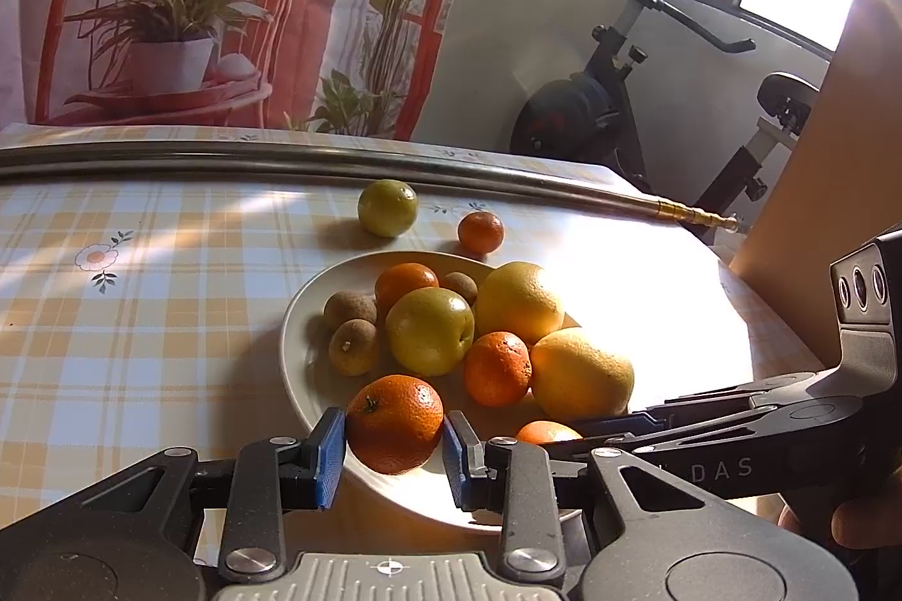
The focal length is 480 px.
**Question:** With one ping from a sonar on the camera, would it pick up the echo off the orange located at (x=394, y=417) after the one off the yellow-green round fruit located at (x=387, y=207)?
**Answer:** no

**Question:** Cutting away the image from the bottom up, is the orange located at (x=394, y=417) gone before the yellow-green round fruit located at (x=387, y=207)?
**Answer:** yes

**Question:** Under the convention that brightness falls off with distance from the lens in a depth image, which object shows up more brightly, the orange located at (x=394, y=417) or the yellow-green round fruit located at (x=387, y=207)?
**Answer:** the orange

